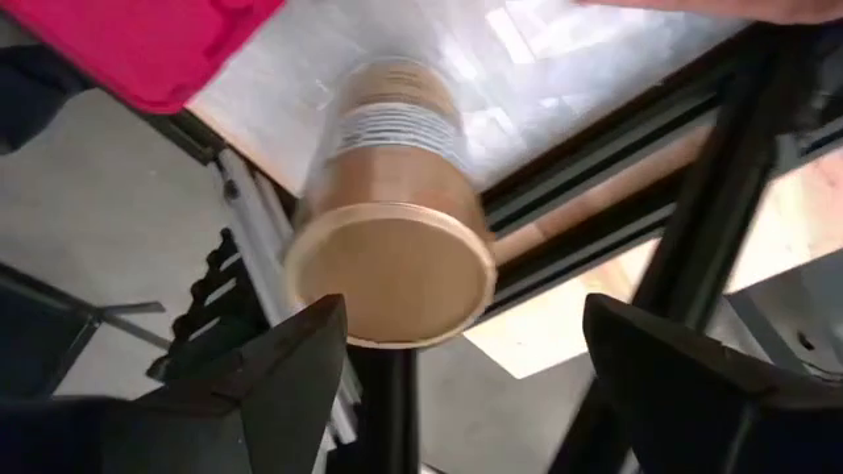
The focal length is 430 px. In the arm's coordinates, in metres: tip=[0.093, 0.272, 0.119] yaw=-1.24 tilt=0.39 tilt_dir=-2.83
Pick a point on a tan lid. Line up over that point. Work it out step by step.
Tan lid: pixel (390, 254)
Going straight down, the gripper lands at: (467, 264)
Offset right in the picture ≈ -0.021 m
Offset up in the picture ≈ 0.004 m
Picture right, in the arm's axes = (cos(yaw), sin(yaw)) = (cos(-1.24), sin(-1.24)) = (0.325, -0.946)
Picture up, in the arm's axes = (-sin(yaw), cos(yaw)) = (0.946, 0.325)
Move = offset right · picture right + offset up · picture up = -0.021 · (0.325, -0.946) + 0.004 · (0.946, 0.325) = (-0.003, 0.021) m
Goal = tip + move = (0.093, 0.272) + (-0.003, 0.021) = (0.090, 0.293) m
Distance to move = √((-0.003)² + 0.021²) = 0.021 m
Already lined up (within 0.02 m)? 0.021 ≥ 0.02, so no
